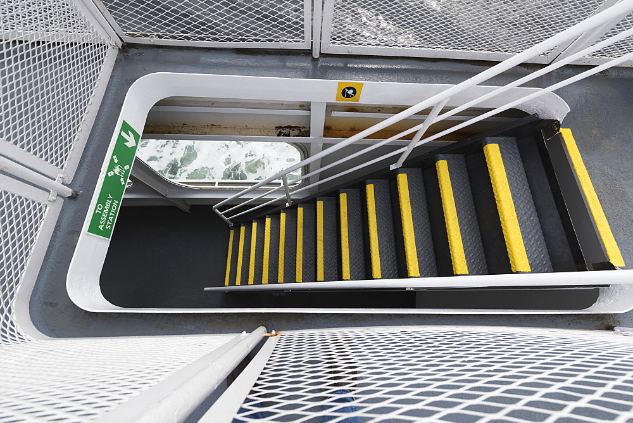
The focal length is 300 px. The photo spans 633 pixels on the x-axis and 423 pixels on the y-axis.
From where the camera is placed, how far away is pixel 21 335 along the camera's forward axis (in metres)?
1.35

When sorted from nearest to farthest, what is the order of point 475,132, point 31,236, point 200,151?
point 31,236 < point 475,132 < point 200,151

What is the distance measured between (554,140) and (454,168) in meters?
0.65

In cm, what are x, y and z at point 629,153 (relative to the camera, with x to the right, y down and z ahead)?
(225, -42, 215)

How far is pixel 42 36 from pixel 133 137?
0.65 meters

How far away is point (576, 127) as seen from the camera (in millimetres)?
2205

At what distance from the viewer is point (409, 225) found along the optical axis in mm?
2391

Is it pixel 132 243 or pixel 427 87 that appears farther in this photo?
pixel 132 243

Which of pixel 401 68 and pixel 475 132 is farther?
pixel 475 132

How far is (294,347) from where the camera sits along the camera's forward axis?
107 cm

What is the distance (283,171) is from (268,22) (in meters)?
1.07

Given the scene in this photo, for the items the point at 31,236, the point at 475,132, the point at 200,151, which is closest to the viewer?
the point at 31,236

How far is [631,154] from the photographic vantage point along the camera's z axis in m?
2.15

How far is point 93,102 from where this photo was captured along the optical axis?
190 cm

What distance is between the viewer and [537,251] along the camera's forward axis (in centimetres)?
193

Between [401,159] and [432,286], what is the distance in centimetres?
159

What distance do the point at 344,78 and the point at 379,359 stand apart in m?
1.80

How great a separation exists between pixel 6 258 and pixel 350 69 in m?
2.16

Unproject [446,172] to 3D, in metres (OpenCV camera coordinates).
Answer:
(1.01, -0.30, 2.33)

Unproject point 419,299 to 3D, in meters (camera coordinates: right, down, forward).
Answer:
(1.12, 0.95, 3.25)

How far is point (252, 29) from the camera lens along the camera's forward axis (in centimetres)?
191

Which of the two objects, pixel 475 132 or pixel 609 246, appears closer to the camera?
pixel 609 246

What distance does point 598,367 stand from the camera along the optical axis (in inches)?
22.7
